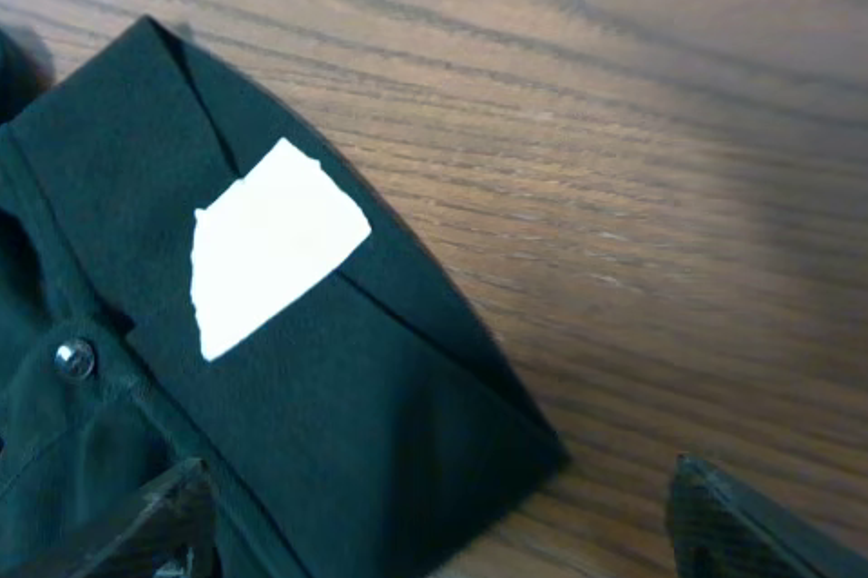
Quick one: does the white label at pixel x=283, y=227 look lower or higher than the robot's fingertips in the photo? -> higher
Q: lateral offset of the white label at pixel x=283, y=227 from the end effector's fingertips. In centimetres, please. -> left: 4.5 cm
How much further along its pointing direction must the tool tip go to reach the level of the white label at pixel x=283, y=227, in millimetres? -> 91 mm
